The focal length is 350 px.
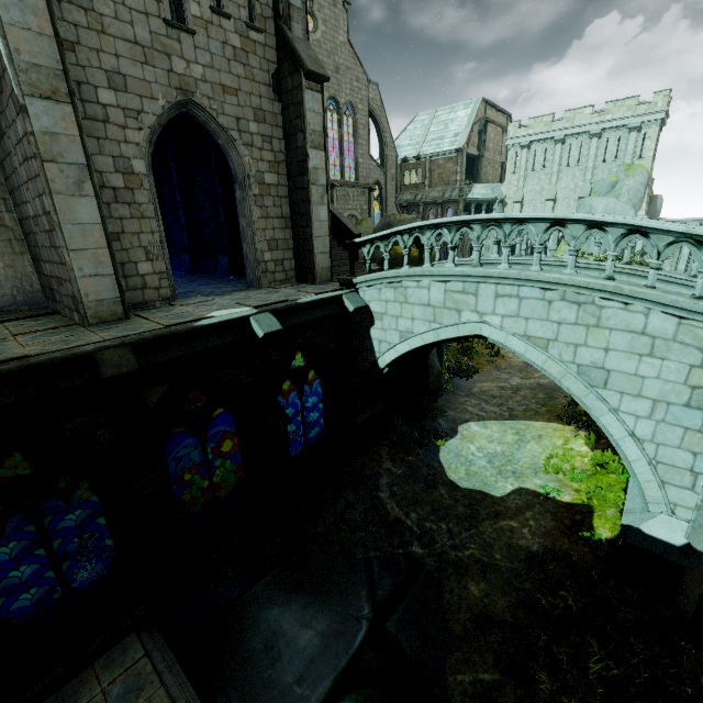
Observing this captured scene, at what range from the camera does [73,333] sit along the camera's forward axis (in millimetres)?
6984

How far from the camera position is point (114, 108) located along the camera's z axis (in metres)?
7.89

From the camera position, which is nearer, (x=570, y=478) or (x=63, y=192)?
(x=63, y=192)

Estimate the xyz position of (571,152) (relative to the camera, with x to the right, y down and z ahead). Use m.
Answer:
(23.10, -20.92, 36.88)

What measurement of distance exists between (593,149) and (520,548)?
41822mm

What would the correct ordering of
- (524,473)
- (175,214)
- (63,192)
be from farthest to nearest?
(175,214), (524,473), (63,192)

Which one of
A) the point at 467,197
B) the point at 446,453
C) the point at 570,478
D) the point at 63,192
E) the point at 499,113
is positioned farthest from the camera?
the point at 499,113

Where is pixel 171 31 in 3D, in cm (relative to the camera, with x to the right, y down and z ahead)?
(-430, -766, 841)

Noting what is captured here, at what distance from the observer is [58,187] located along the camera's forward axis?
262 inches

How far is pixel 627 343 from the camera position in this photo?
6.88 metres

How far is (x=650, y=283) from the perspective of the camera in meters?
6.55

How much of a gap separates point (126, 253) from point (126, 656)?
28.7 ft

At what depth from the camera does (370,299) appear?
1082 cm

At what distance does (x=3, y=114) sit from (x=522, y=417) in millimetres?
17538

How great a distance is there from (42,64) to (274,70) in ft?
20.7

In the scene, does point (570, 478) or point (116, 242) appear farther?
point (570, 478)

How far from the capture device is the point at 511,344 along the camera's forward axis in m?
8.35

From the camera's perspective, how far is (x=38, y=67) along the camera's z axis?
6.16 metres

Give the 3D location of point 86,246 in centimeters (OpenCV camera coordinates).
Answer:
(-539, -213, 714)

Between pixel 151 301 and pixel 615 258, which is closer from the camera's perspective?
pixel 615 258

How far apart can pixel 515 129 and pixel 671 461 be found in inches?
1734

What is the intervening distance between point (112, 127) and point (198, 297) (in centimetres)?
427

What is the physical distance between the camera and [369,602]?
8258 mm
